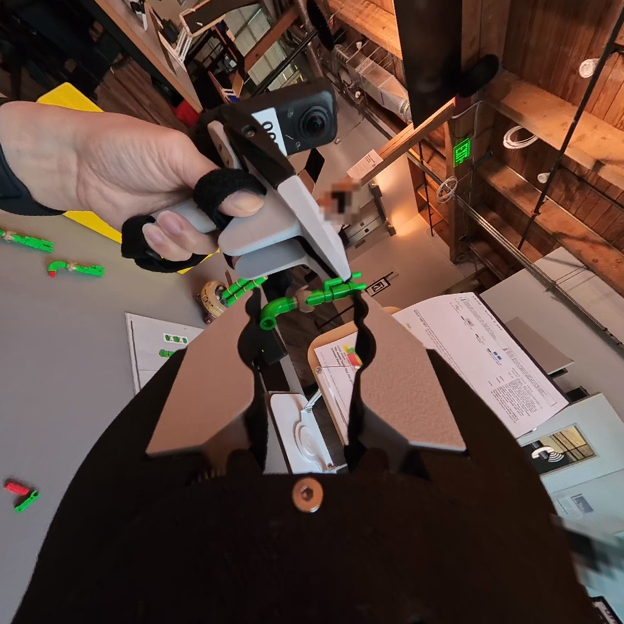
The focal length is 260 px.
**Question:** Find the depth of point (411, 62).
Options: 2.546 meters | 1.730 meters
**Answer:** 2.546 meters

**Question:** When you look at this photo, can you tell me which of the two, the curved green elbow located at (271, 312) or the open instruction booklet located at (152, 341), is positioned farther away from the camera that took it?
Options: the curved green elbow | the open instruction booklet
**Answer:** the open instruction booklet

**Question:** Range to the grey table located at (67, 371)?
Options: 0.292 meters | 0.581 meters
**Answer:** 0.292 meters

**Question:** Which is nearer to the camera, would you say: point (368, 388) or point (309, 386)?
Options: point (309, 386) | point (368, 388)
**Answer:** point (368, 388)

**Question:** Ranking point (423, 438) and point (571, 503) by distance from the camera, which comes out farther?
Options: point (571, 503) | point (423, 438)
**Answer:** point (571, 503)

